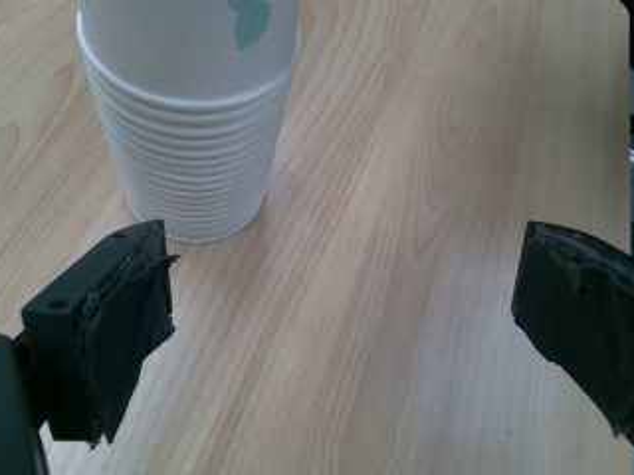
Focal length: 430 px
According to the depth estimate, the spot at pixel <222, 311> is 197 millimeters from the camera.
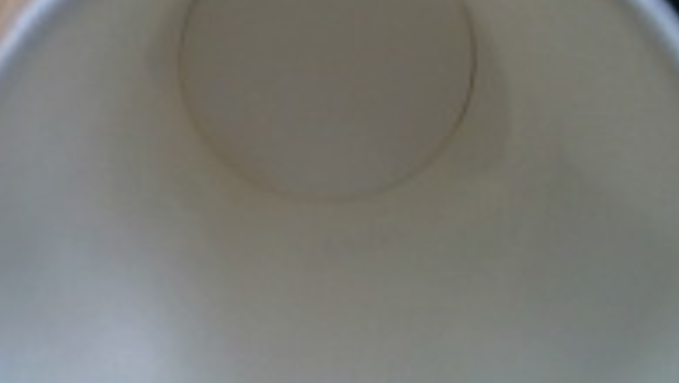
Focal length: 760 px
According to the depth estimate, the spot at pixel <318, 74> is 133 millimeters from the camera.
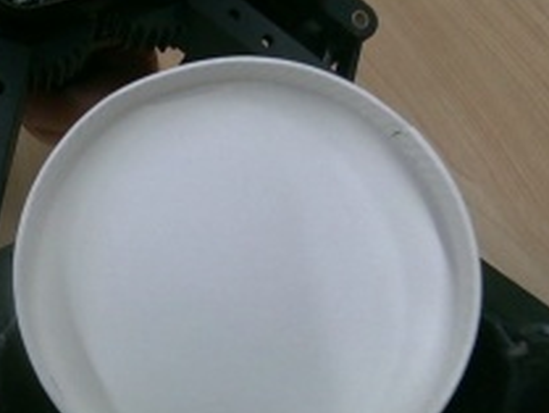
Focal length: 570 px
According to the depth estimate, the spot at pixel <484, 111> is 296 millimeters from the camera.
